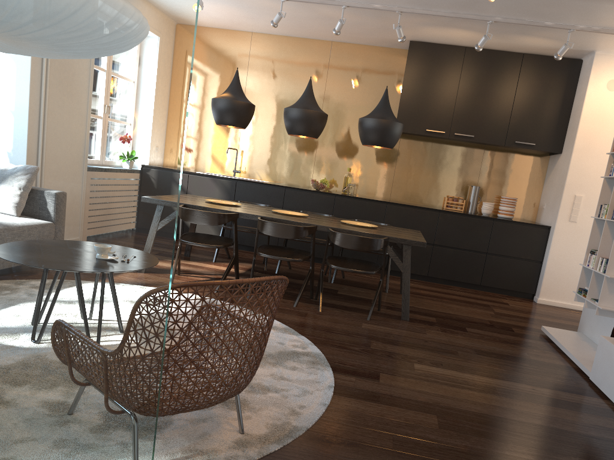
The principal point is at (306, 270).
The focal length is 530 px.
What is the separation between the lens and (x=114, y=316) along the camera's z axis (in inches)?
38.4

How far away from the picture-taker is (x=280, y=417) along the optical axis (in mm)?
2381

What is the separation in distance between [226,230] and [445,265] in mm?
2743

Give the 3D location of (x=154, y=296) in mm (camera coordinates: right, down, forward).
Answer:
(-275, 49, 956)

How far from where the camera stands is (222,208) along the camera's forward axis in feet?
15.4

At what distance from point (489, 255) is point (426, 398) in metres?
3.82

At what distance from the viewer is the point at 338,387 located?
9.31 feet

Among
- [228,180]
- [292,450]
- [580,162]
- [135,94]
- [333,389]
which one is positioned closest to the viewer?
[135,94]

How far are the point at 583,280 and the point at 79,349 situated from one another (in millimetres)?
4325

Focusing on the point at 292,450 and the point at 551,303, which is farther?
the point at 551,303

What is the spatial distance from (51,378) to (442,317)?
13.6 feet

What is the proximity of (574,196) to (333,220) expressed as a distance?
2848 millimetres

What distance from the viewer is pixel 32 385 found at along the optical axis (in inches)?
40.4

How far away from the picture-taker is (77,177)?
3.09 feet

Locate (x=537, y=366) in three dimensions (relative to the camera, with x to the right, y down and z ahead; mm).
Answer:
(1617, 681, 3720)

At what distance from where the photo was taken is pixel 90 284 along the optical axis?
97cm

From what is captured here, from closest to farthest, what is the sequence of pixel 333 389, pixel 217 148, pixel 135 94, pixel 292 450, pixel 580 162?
pixel 135 94 → pixel 292 450 → pixel 333 389 → pixel 580 162 → pixel 217 148

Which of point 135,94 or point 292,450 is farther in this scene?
point 292,450

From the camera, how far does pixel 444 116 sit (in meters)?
6.33

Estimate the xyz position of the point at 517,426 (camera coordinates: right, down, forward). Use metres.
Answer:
(1.06, 0.79, 2.68)

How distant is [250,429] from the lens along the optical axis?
2.24 metres

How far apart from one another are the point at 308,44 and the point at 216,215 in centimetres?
367

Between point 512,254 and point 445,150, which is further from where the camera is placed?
point 445,150
